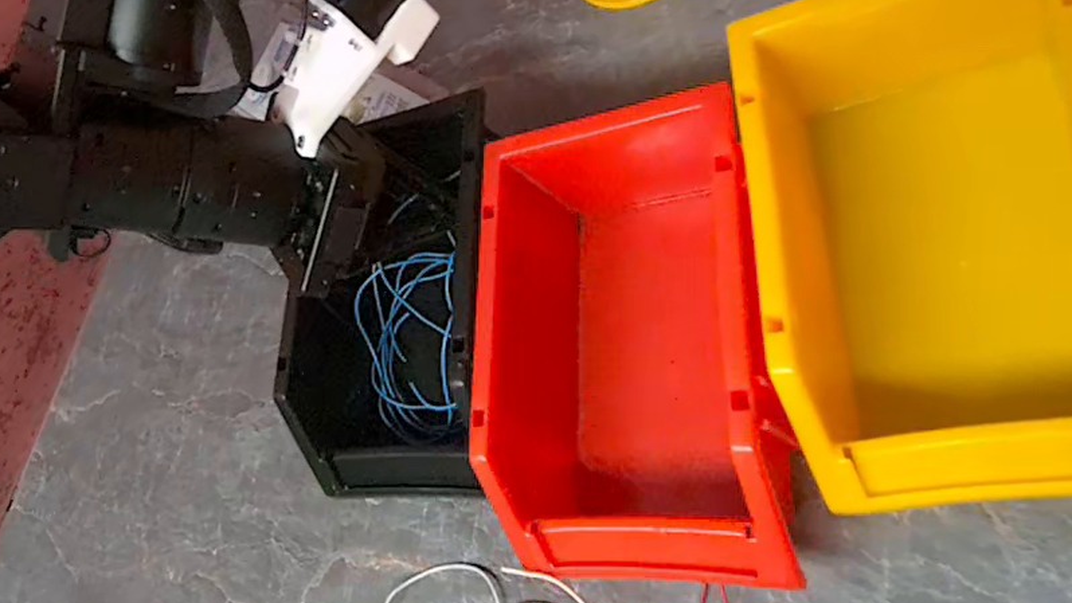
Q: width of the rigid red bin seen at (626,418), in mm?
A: 123 mm
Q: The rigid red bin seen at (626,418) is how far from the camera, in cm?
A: 43.1 cm
